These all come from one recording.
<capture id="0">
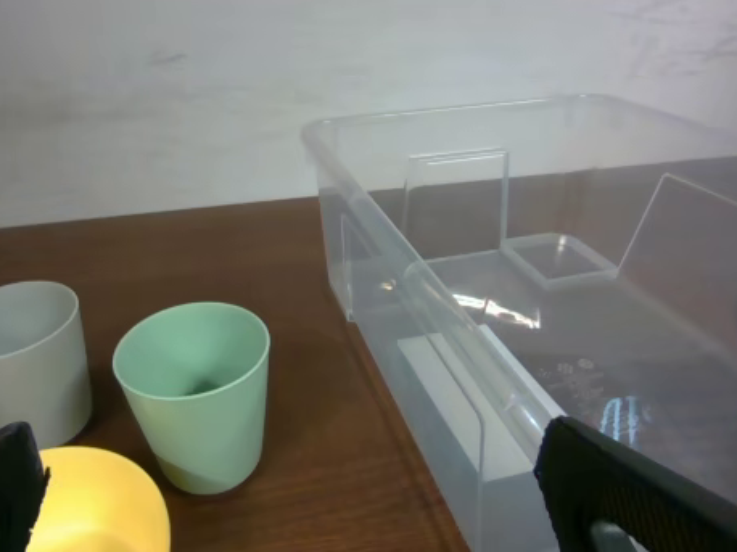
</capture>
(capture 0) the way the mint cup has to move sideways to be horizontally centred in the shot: right.
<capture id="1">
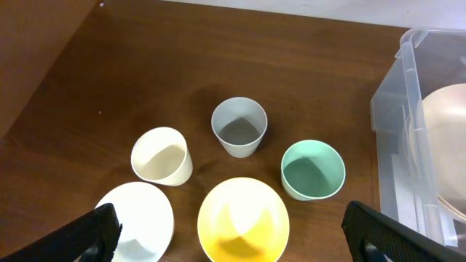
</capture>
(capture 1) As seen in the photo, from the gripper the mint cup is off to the right.
